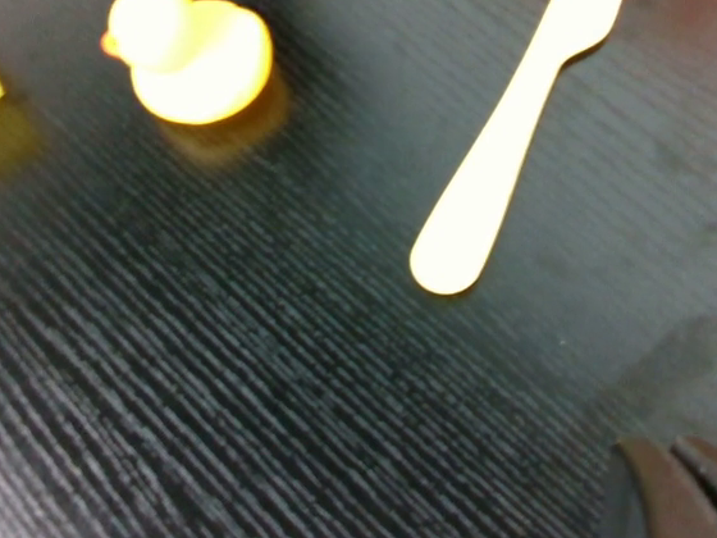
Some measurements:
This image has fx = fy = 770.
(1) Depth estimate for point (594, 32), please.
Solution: 10.9 inches.
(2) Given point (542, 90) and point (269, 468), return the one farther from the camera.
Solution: Point (542, 90).
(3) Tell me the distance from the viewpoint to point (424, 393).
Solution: 9.4 inches.
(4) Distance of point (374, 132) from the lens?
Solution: 10.7 inches.
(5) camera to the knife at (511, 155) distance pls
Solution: 10.4 inches.
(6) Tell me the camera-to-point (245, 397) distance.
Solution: 9.6 inches.
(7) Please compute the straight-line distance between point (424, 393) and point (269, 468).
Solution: 2.1 inches.
